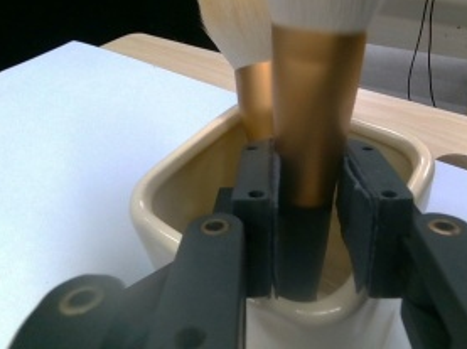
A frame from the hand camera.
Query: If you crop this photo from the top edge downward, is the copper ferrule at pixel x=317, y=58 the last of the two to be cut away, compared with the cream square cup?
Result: No
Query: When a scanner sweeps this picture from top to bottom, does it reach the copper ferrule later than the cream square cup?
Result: No
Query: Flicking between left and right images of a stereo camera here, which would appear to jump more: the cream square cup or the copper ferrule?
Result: The copper ferrule
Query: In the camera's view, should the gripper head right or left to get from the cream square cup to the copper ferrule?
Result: Right
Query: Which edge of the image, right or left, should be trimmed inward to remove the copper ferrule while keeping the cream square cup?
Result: Right
